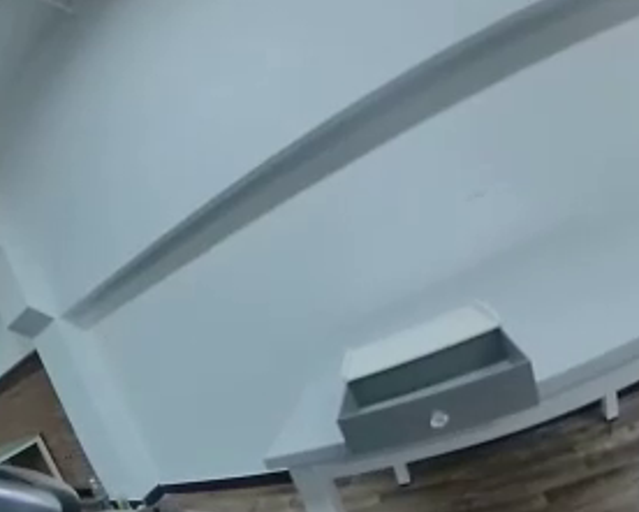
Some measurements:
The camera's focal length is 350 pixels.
Q1. Between the spot at (355, 110) and the spot at (70, 397), what's closest to the camera?
A1. The spot at (355, 110)

Q2. How far off is the spot at (371, 123) from whoever took this picture?
A2. 1.48 m

Q3. Estimate the camera's range to the spot at (91, 54).
A3. 1.57 m

Q4. Who's closer to the camera, the spot at (119, 418) or the spot at (225, 156)?
A4. The spot at (225, 156)

